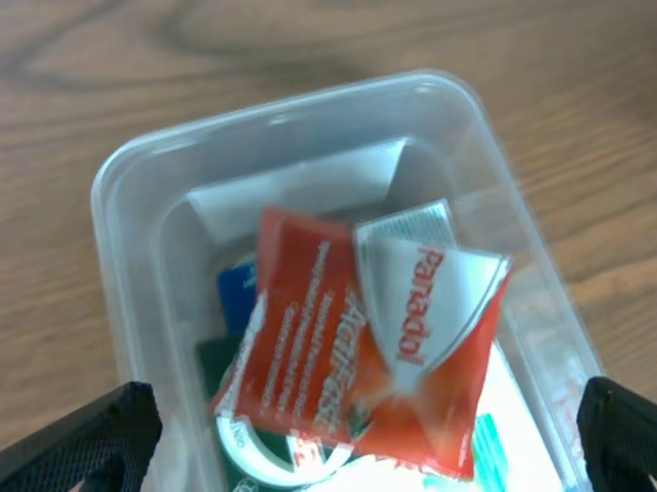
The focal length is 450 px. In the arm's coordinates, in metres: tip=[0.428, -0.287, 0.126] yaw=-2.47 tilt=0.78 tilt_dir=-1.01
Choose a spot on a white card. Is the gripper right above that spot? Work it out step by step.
White card: pixel (314, 192)
Going straight down, the gripper lands at: (338, 399)
Offset right in the image: about -0.010 m
Offset up in the image: about 0.091 m
Image right, in the arm's axes = (cos(yaw), sin(yaw)) = (cos(-2.47), sin(-2.47)) = (-0.783, -0.622)
Image up, in the arm's axes = (-sin(yaw), cos(yaw)) = (0.622, -0.783)
Move = offset right * image right + offset up * image up = -0.010 * (-0.783, -0.622) + 0.091 * (0.622, -0.783) = (0.064, -0.065) m
Target = tip + move = (0.428, -0.287) + (0.064, -0.065) = (0.492, -0.352) m
Distance to move = sqrt(0.064^2 + (-0.065)^2) = 0.091 m
Lined up (within 0.02 m)? 0.091 >= 0.02, so no
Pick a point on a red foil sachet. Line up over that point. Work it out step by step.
Red foil sachet: pixel (314, 369)
Going straight down, the gripper lands at: (338, 399)
Offset right in the image: about -0.008 m
Offset up in the image: about 0.009 m
Image right, in the arm's axes = (cos(yaw), sin(yaw)) = (cos(-2.47), sin(-2.47)) = (-0.783, -0.622)
Image up, in the arm's axes = (-sin(yaw), cos(yaw)) = (0.622, -0.783)
Move = offset right * image right + offset up * image up = -0.008 * (-0.783, -0.622) + 0.009 * (0.622, -0.783) = (0.012, -0.002) m
Target = tip + move = (0.428, -0.287) + (0.012, -0.002) = (0.440, -0.289) m
Distance to move = sqrt(0.012^2 + (-0.002)^2) = 0.012 m
Lined up to begin with (within 0.02 m)? 0.012 < 0.02, so yes
